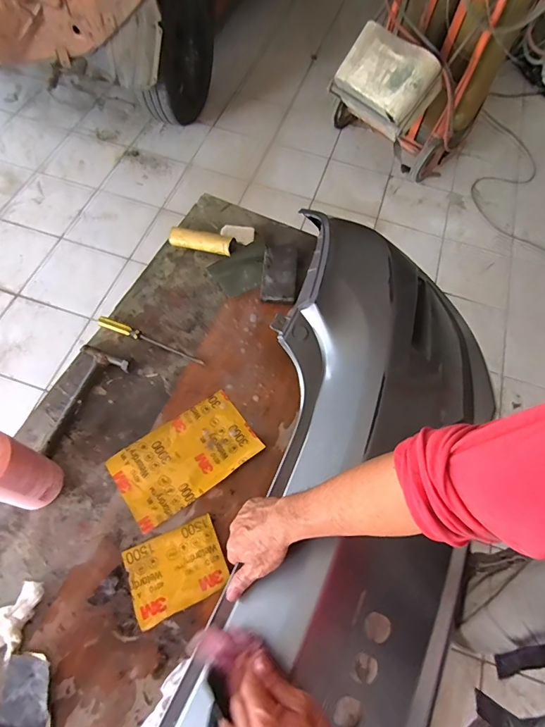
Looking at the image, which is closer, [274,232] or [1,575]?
[1,575]

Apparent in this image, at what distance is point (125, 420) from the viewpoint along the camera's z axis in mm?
710

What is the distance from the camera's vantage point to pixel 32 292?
1.482 meters

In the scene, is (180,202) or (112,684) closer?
(112,684)

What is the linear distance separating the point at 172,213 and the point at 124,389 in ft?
3.755

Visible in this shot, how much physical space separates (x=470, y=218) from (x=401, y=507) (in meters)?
1.744

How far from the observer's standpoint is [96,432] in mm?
699

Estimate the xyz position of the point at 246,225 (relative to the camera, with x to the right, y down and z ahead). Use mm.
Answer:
(-61, -319, 930)

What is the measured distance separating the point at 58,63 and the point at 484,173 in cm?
188.9

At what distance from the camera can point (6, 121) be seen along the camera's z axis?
1.860 metres

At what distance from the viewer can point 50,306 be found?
146.4 cm

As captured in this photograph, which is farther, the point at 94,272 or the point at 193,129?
the point at 193,129

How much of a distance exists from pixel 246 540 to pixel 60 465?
0.354 meters

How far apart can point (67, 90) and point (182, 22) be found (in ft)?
2.375

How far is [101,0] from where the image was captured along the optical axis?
1387 mm

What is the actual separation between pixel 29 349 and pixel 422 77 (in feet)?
5.483

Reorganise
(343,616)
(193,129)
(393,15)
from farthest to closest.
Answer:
(193,129) → (393,15) → (343,616)

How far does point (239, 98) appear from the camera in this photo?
2.057 metres

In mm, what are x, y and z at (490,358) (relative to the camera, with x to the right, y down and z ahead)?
(807, -20, 1493)

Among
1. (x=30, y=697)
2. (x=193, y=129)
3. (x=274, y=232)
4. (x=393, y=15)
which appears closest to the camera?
(x=30, y=697)

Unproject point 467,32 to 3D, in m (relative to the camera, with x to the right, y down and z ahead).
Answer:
(0.697, -1.179, 1.437)

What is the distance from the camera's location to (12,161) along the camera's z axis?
1769 mm

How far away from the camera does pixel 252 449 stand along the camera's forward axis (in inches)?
26.90
